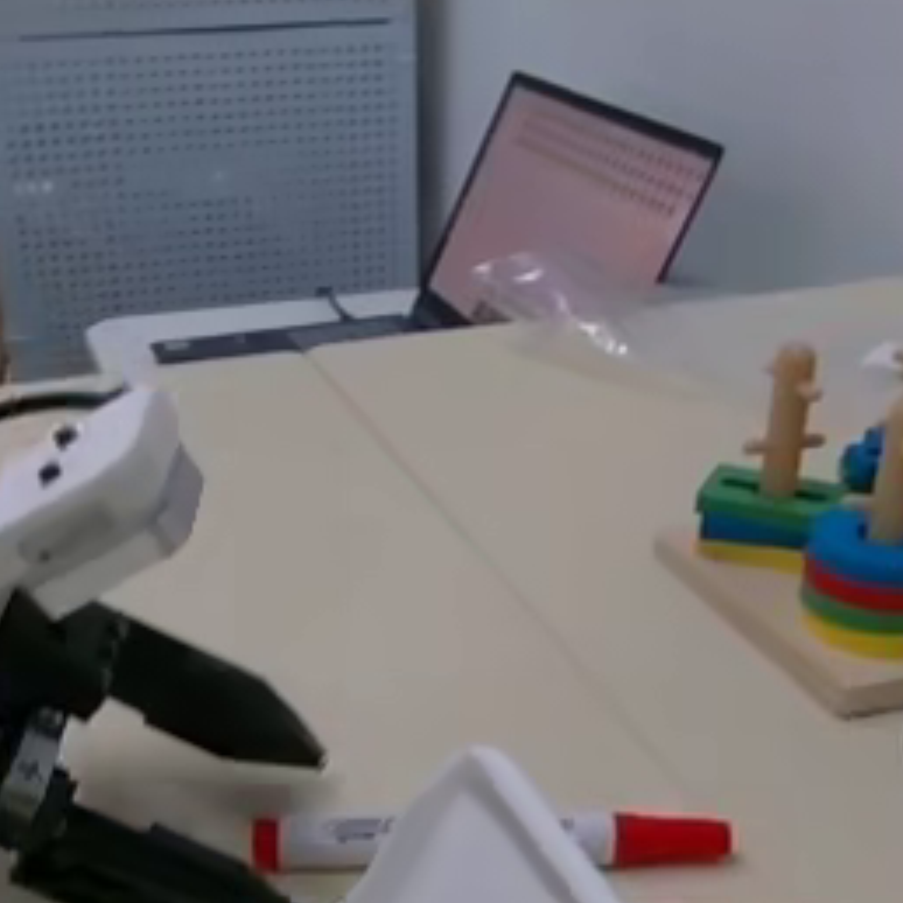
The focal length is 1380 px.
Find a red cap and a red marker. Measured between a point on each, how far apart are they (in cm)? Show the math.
Red cap: at (652, 841), depth ~ 38.8 cm
Red marker: at (302, 841), depth ~ 38.6 cm
Offset across the image ~ 9.9 cm
Depth offset = 38.8 - 38.6 = 0.2 cm
Straight-line distance = sqrt(offset across the image**2 + depth offset**2) = sqrt(9.9**2 + 0.2**2) = 9.9 cm
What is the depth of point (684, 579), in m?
0.548
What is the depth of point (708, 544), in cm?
54.4
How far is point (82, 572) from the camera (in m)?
0.327
